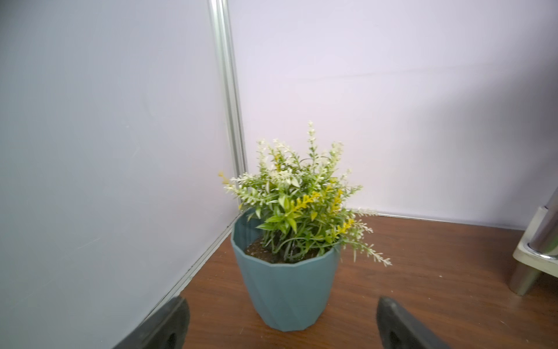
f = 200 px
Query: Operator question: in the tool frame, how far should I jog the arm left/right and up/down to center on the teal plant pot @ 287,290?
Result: 0.8 centimetres right, 9.0 centimetres down
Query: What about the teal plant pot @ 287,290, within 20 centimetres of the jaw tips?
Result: yes
